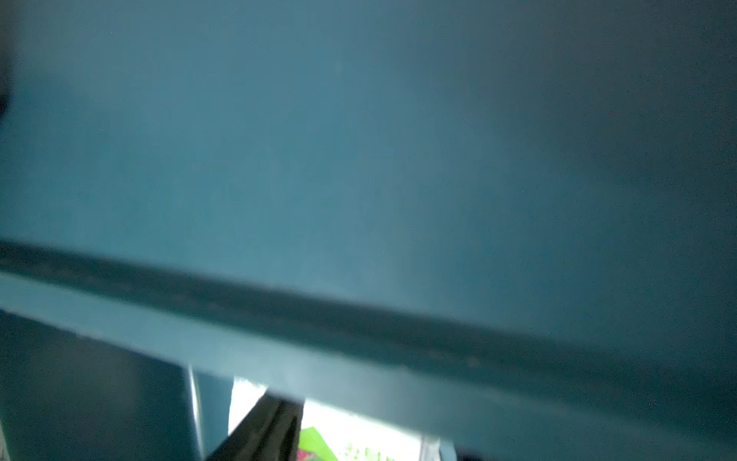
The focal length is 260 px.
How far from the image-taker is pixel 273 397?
73 mm

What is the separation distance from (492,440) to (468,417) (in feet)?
0.034

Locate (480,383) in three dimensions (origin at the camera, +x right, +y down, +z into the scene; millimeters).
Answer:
(24, 32, 57)

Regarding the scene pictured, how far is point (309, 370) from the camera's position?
0.198 ft

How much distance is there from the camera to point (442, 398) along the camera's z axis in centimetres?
5.7

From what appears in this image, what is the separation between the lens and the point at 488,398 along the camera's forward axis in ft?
0.183

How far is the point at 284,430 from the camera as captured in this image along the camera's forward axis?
0.245ft

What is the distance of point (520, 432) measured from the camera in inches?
2.12

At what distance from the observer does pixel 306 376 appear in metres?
0.060

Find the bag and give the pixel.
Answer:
(351, 443)

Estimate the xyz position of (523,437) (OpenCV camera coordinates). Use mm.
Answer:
(32, 40, 54)

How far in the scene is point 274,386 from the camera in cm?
6.2
